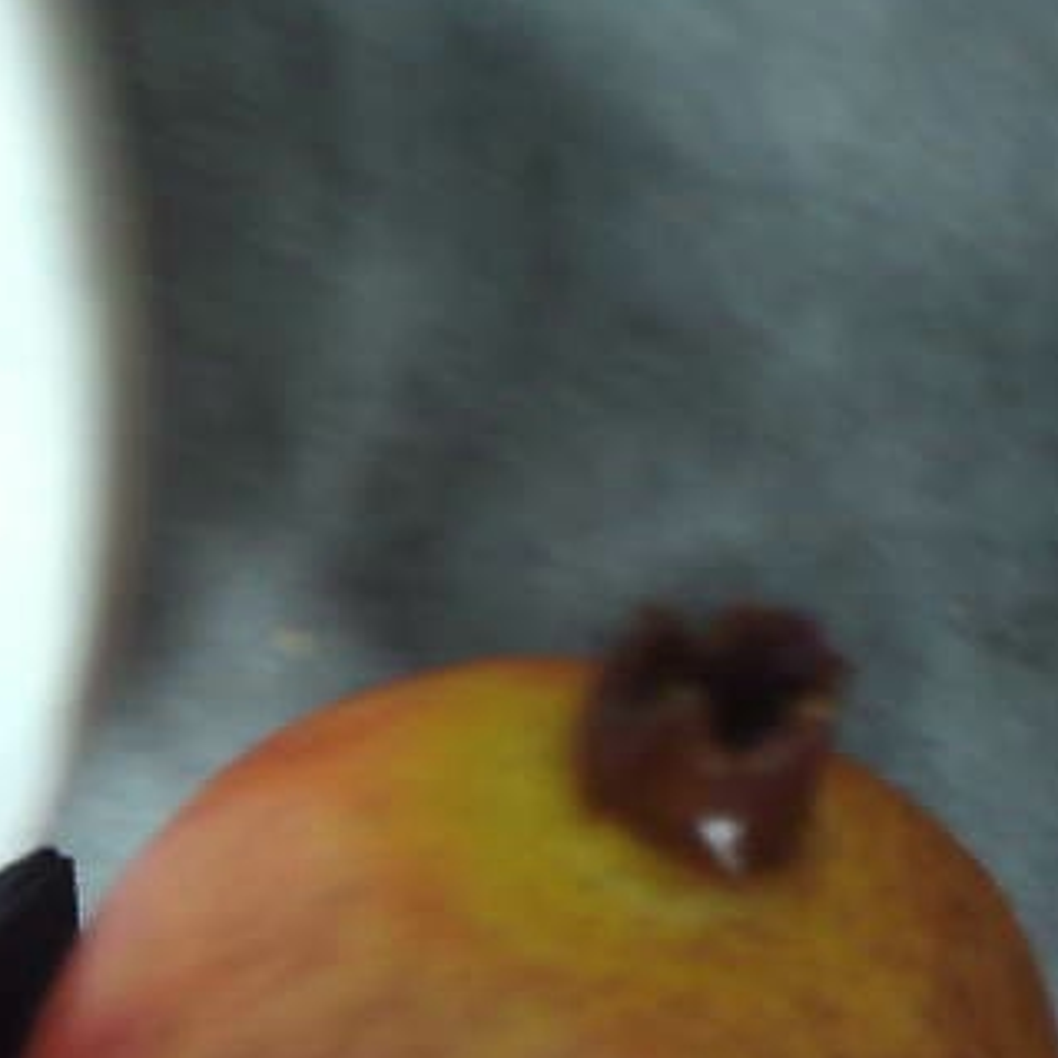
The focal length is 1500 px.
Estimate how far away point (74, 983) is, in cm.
8.8
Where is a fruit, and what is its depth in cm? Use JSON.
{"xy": [542, 996], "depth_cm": 8.1}
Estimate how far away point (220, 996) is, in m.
0.08
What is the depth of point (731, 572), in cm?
13.2
